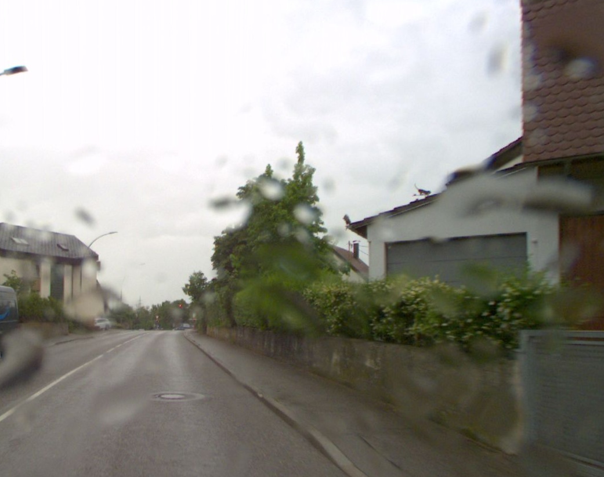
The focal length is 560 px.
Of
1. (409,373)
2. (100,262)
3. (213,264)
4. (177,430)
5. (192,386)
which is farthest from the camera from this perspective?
(100,262)

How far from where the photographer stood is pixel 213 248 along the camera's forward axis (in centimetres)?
4719

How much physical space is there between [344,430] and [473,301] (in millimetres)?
2008

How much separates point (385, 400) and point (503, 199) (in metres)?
6.03

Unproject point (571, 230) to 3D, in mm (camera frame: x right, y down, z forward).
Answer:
(4964, -55, 13067)

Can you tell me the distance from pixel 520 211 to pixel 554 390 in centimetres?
770

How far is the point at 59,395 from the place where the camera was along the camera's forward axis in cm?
948

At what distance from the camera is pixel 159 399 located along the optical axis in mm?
9300

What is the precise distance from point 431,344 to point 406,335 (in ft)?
2.78

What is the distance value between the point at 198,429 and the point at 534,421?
3632 mm

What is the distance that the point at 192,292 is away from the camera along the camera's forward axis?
44.3 m

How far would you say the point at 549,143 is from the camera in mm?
11777

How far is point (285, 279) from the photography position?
1511 cm

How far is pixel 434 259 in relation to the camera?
1395cm

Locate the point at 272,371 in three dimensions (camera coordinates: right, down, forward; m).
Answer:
(-0.75, 3.13, 13.50)

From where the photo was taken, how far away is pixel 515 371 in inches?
251

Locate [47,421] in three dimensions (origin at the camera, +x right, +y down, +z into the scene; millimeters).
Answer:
(-3534, 2504, 7074)

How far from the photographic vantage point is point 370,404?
8.67 metres

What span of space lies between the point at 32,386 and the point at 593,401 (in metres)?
9.62

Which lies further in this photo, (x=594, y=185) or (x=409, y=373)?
(x=594, y=185)

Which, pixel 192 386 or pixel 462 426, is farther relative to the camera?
pixel 192 386

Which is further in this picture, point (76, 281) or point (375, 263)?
point (76, 281)

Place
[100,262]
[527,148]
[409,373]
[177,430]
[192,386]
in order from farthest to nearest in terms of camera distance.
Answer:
[100,262]
[527,148]
[192,386]
[409,373]
[177,430]
